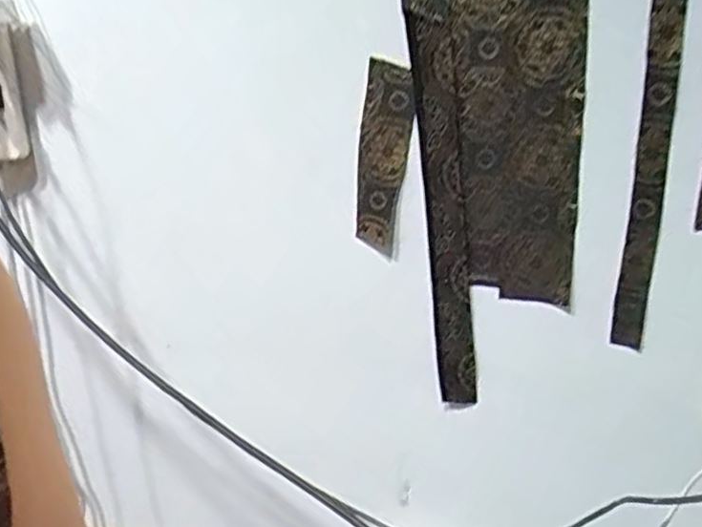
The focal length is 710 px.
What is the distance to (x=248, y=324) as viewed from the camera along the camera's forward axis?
793 millimetres

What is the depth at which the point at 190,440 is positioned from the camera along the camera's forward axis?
85.1cm

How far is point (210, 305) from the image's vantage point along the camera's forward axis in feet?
2.625

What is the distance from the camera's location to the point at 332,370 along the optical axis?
2.526ft

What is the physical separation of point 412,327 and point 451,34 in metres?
0.282

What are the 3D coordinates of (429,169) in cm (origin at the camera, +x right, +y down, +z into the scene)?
(7.2, -8.7, 65.4)

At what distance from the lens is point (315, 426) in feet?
2.592

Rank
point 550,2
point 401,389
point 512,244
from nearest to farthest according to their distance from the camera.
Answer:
point 550,2, point 512,244, point 401,389

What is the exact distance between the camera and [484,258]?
0.679 m

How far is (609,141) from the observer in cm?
66.6

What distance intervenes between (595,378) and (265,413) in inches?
14.16

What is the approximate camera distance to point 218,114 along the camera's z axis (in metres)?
0.782

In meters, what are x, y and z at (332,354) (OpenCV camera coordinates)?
(-0.020, 0.099, 0.766)

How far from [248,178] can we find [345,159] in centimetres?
13.4

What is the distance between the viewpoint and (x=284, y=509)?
32.89 inches

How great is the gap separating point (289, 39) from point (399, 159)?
7.26 inches

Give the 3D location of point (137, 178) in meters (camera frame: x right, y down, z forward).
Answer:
(-0.243, -0.097, 0.804)

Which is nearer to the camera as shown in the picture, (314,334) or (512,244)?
(512,244)

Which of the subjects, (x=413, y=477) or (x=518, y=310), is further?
(x=413, y=477)

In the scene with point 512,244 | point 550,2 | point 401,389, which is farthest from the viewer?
point 401,389

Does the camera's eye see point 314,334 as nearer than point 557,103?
No

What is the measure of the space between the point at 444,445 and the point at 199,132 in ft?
1.420

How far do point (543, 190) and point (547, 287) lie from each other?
93 mm
